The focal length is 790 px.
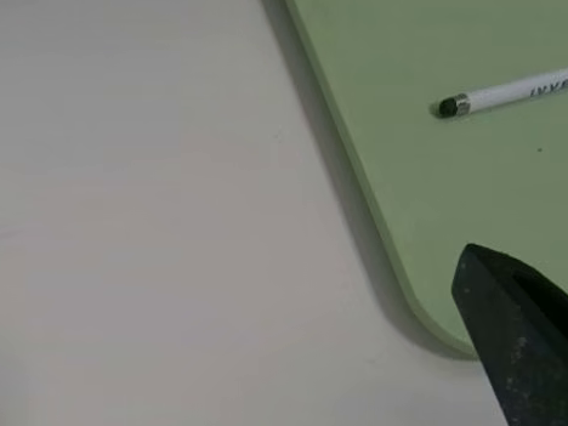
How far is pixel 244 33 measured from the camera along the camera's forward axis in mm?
369

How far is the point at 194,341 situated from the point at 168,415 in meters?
0.03

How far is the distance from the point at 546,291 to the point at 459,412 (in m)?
0.20

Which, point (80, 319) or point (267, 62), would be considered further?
point (267, 62)

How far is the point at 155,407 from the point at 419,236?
0.424 feet

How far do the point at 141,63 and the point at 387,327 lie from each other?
6.04 inches

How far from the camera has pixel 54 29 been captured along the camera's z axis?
1.136 ft

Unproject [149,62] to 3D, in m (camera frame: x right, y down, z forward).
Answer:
(-0.060, -0.066, 0.349)

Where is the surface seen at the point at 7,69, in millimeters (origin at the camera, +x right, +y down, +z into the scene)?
(-119, -63, 331)

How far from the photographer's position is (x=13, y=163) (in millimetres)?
310

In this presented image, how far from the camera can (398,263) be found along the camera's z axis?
0.32 m

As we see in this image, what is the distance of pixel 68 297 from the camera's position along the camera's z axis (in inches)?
11.33

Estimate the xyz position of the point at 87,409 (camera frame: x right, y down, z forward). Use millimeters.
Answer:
(-69, 70, 269)

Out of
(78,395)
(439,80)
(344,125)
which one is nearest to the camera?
(78,395)

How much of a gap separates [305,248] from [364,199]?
0.117ft

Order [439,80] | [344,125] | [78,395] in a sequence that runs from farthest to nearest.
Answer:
1. [439,80]
2. [344,125]
3. [78,395]

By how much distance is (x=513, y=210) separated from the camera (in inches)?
13.90

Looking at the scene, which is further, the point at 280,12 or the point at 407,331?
the point at 280,12

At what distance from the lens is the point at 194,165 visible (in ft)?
1.08

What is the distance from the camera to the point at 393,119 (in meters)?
0.36

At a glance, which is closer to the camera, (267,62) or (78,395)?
(78,395)

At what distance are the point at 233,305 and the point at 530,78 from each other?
0.571ft

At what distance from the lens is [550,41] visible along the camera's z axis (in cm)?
40.4
